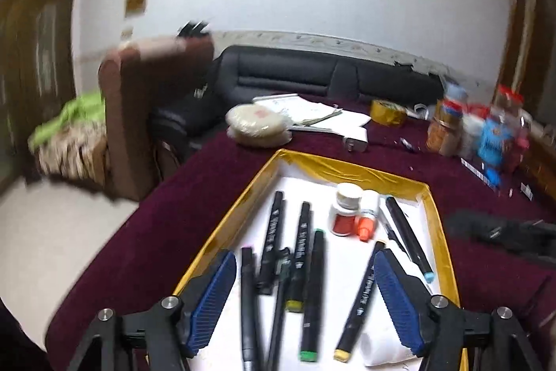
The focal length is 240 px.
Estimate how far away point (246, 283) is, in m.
0.193
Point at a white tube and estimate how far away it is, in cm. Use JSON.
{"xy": [382, 345], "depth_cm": 14.5}
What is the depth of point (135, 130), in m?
1.044
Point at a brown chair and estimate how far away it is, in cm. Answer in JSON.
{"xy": [147, 88], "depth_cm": 101.4}
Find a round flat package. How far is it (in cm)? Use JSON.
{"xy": [257, 123], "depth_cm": 40.0}
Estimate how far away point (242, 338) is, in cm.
15.4
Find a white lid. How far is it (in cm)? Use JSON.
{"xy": [349, 192], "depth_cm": 25.3}
